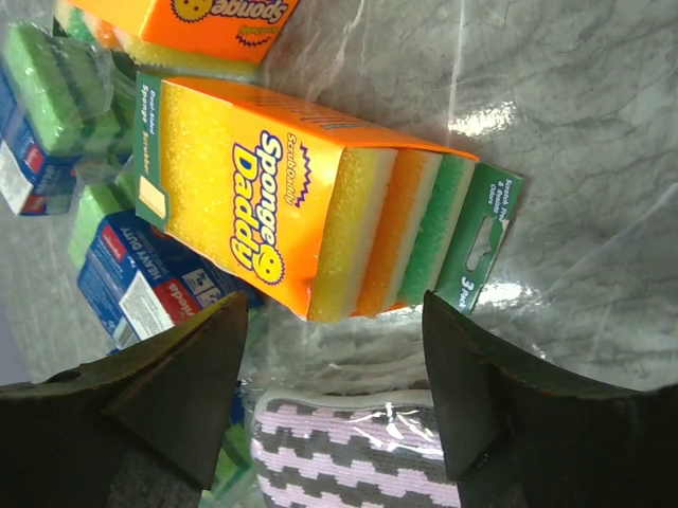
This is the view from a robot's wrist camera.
Query: Can you tell if the spot at pixel (x=68, y=380) is closer to the camera than the spot at pixel (x=282, y=203)? Yes or no?
Result: Yes
Query: Estimate the camera's range to the spot at pixel (x=384, y=453). (Unit: cm) Leave out the unit.
Result: 17.0
Query: Is the spot at pixel (x=274, y=156) located more distant from the camera compared to the spot at pixel (x=511, y=312)? Yes or no?
Result: No
